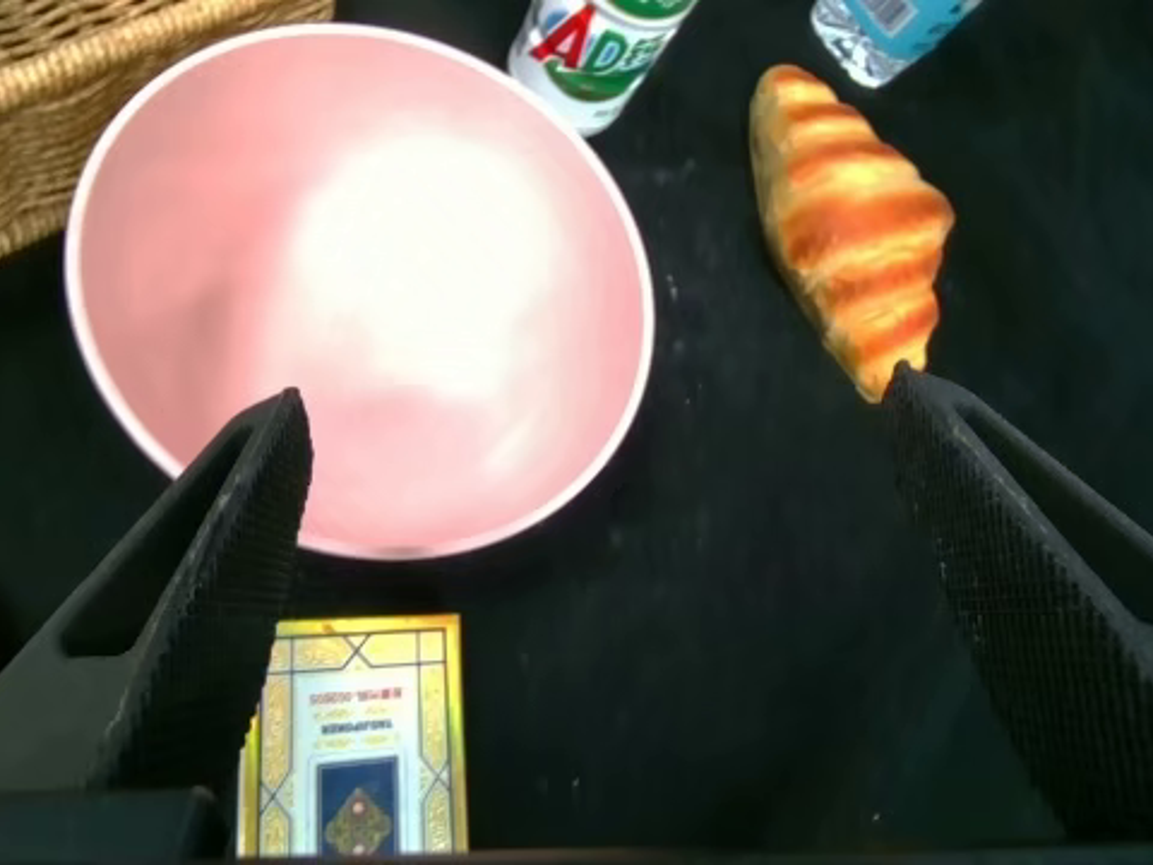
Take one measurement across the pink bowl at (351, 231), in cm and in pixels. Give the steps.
True span ~ 14.8 cm
Edge pixels: (96, 147), (627, 427)
Span in pixels = sqrt((627 - 96)**2 + (427 - 147)**2) = 600 px
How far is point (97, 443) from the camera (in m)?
0.226
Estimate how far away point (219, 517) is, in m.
0.089
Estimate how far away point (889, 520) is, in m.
0.319
